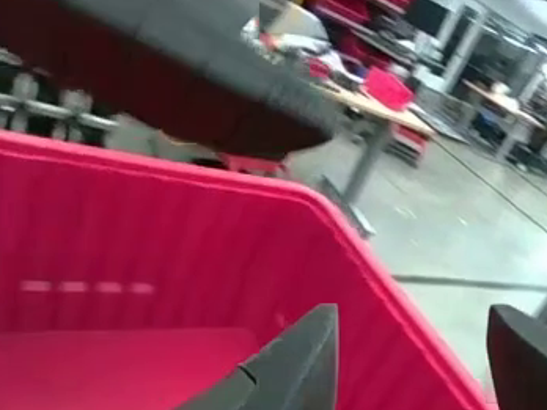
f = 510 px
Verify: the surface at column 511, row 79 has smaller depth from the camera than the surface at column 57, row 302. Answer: No.
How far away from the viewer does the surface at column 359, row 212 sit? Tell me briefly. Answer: Close to 3.17 metres.
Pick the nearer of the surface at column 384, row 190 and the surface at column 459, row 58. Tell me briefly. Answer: That's the surface at column 384, row 190.
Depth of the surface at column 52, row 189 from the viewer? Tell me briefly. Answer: About 0.46 metres from the camera.
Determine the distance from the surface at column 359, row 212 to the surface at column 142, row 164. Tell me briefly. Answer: Close to 2.77 metres.
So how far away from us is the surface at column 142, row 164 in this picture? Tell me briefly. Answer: That's 0.48 metres.
